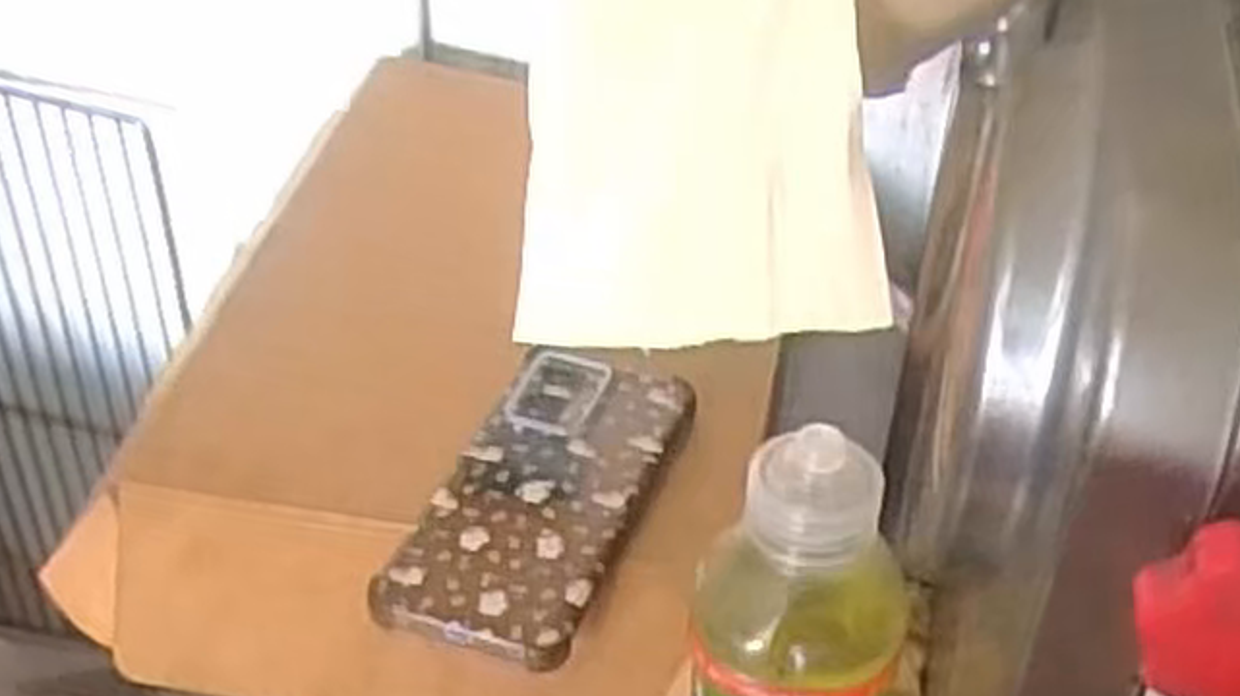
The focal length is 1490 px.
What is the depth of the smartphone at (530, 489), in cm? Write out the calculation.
Opposite edges: (607, 361), (454, 644)
Actual span across the view ~ 13.1 cm
Apparent span = sqrt((607 - 454)**2 + (644 - 361)**2) = 322 px
Distance from the camera = focal length * actual span / apparent span = 1490 * 13.1 / 322 = 60.6 cm
